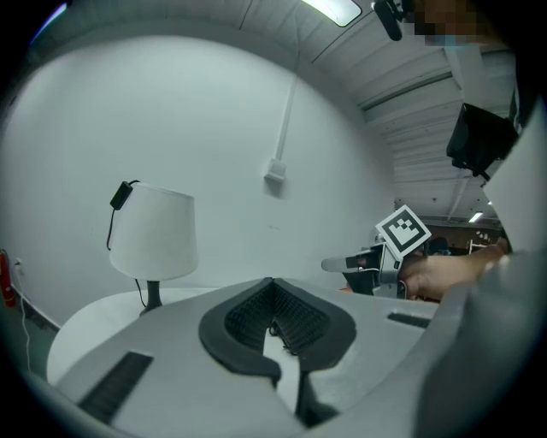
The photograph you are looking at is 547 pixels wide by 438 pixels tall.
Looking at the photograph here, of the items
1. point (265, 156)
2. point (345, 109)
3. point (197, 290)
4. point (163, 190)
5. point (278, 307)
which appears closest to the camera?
point (278, 307)

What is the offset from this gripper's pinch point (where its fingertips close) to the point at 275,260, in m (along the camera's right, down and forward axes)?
(0.006, 0.164, 0.528)

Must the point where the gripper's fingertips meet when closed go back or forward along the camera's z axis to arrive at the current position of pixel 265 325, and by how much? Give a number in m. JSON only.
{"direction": "back", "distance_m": 0.021}

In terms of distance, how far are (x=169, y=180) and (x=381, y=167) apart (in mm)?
1941

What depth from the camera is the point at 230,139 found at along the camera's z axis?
1.663 feet

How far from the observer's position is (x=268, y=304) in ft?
0.31

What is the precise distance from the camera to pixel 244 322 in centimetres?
6.7

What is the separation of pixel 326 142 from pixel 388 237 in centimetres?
84.4

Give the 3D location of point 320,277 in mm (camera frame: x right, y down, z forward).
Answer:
(317, 403, 796)

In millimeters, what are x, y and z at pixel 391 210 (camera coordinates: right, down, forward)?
(1661, -98, 1427)

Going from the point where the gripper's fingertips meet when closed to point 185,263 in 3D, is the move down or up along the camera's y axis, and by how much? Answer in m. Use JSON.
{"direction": "down", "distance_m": 0.040}

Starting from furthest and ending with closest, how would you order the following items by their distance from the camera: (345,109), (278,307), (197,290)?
1. (345,109)
2. (197,290)
3. (278,307)

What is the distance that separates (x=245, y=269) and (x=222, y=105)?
78.3cm

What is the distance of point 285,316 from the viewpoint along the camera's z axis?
0.279 feet

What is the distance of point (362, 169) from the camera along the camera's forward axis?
989 millimetres

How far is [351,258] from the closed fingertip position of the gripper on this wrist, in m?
0.15

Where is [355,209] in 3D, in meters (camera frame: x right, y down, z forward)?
(0.662, -0.070, 0.938)

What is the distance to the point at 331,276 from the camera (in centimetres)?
85.1

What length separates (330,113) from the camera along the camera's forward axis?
0.79 m

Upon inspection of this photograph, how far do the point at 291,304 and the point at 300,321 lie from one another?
0.52 inches

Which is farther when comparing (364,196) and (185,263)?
(364,196)

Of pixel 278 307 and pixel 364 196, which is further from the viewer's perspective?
pixel 364 196

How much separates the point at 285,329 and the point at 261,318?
2.3cm

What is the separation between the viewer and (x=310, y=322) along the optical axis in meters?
0.06

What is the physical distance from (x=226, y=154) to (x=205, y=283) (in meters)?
0.57

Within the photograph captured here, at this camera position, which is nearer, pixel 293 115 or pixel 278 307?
pixel 278 307

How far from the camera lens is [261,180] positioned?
58.4 centimetres
